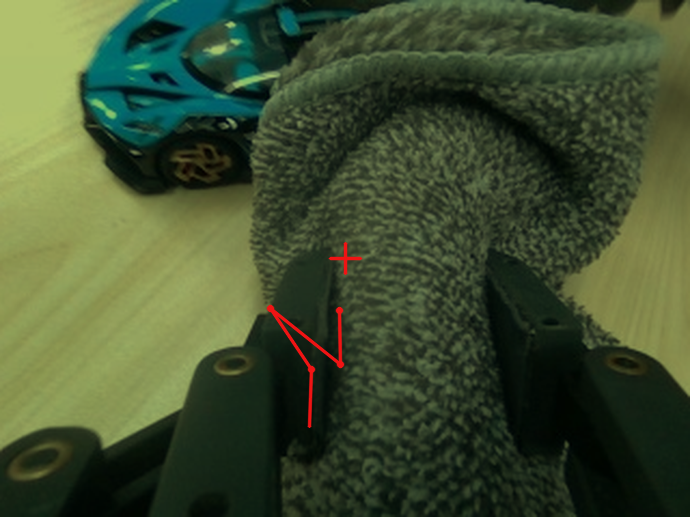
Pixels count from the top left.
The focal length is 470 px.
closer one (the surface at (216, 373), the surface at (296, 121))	The surface at (216, 373).
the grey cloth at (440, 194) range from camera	0.083 meters.
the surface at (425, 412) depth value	0.060 meters.
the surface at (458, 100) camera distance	0.089 meters.
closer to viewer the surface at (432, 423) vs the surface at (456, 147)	The surface at (432, 423).
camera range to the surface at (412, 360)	0.064 meters.
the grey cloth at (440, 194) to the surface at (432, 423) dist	0.041 meters.
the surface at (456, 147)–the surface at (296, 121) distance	0.032 meters.
